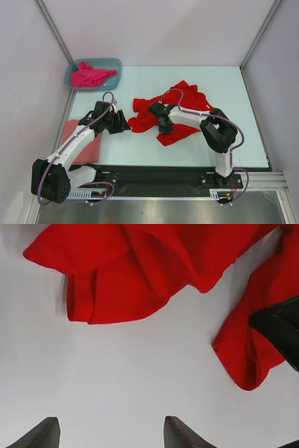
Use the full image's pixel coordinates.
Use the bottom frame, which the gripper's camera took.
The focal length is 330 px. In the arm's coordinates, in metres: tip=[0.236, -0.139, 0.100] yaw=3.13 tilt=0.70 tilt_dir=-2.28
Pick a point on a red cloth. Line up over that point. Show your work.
Red cloth: pixel (136, 257)
Where the gripper would land: (46, 369)
Gap right in the picture ~ 0.056 m
Gap up in the picture ~ 0.072 m
Picture right, in the arm's axes = (cos(yaw), sin(yaw)) = (cos(3.13), sin(3.13)) = (-1.000, 0.012)
Picture up, in the arm's axes = (-sin(yaw), cos(yaw)) = (-0.012, -1.000)
Move = gap right * picture right + gap up * picture up = 0.056 * (-1.000, 0.012) + 0.072 * (-0.012, -1.000) = (-0.057, -0.071) m
Goal = tip + move = (0.236, -0.139) + (-0.057, -0.071) = (0.179, -0.210) m
Distance to move = sqrt((-0.057)**2 + (-0.071)**2) = 0.091 m
Lined up already (within 0.02 m)? 0.091 >= 0.02, so no
